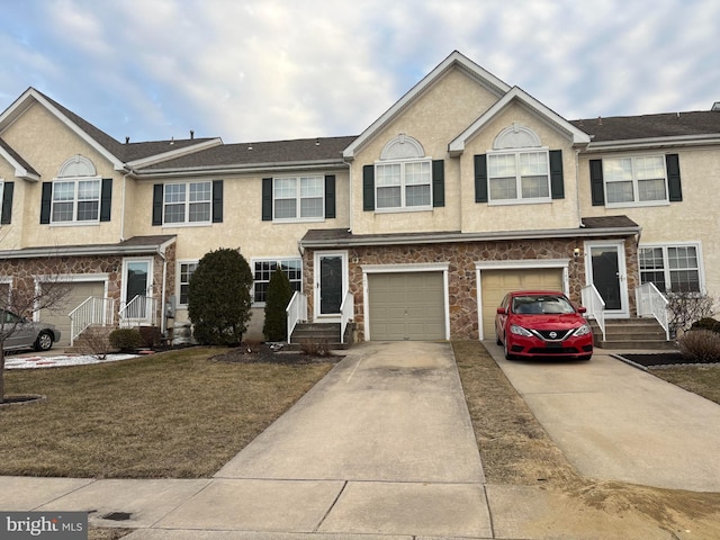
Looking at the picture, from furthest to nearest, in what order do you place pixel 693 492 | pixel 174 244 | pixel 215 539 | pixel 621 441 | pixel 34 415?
pixel 174 244
pixel 34 415
pixel 621 441
pixel 693 492
pixel 215 539

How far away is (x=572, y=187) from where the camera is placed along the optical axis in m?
15.3

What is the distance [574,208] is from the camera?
49.8ft

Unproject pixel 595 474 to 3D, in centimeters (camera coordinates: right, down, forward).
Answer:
(233, 202, 494)

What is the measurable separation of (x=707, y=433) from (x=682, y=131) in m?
13.7

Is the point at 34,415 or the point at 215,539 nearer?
the point at 215,539

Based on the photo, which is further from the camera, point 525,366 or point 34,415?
point 525,366

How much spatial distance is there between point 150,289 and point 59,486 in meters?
12.8

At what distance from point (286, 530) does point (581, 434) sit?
404 cm

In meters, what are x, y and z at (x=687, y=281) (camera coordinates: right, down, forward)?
(10.25, 0.37, 15.61)

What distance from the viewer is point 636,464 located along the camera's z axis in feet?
17.0

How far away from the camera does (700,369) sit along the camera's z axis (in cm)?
960

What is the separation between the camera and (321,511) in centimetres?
417

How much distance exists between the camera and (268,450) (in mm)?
5930

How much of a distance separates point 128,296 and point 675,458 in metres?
16.3

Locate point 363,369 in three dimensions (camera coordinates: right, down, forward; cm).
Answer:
(8, 213, 1068)

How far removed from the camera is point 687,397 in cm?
774

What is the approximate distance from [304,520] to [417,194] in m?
13.5

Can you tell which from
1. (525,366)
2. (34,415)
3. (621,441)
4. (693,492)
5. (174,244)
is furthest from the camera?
(174,244)

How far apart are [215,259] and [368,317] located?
512 cm

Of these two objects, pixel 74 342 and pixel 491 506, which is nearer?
pixel 491 506

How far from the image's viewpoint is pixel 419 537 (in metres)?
3.63

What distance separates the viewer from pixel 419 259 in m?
15.8
